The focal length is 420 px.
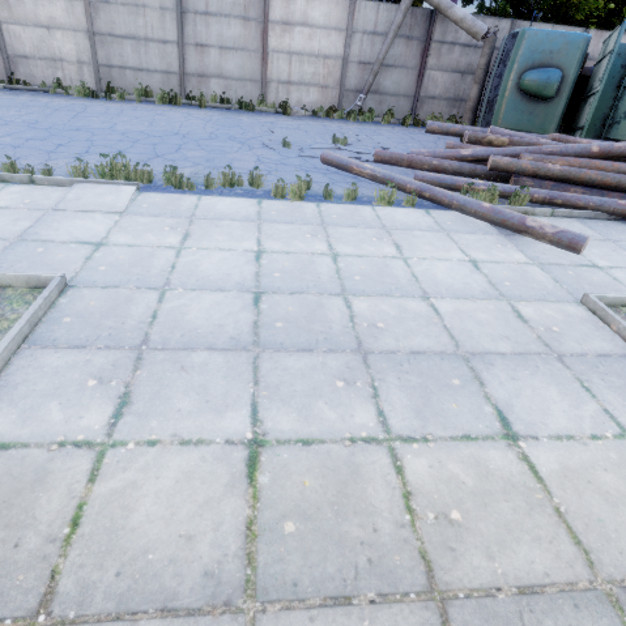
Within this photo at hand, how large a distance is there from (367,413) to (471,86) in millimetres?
16157

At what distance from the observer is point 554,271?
592 centimetres

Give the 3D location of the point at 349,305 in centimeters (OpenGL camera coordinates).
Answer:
(40, 11, -466)

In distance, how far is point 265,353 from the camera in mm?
3858

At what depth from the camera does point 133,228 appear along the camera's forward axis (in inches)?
224

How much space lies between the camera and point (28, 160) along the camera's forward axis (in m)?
7.58

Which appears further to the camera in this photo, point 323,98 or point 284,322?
point 323,98

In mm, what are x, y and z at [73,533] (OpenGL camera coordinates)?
(-1343, -1224, -2455)

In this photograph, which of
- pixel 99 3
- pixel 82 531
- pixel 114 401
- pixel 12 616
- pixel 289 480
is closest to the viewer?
pixel 12 616

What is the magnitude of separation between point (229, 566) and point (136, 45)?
1631 cm

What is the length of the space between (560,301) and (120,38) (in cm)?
1555

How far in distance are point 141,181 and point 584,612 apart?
7.49 m

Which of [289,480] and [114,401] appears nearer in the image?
[289,480]

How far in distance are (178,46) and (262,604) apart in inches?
639

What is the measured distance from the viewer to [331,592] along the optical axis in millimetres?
2364

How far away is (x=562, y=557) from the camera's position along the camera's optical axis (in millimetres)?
2651

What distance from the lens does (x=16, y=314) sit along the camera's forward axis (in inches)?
155

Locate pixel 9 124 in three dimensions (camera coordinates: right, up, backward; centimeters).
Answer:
(-722, 450, -953)

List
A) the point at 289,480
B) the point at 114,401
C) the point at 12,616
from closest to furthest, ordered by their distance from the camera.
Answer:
the point at 12,616 → the point at 289,480 → the point at 114,401

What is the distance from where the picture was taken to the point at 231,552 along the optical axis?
247cm

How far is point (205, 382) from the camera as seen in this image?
137 inches

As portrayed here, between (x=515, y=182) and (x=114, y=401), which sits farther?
(x=515, y=182)

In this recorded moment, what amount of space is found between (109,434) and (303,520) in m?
1.47
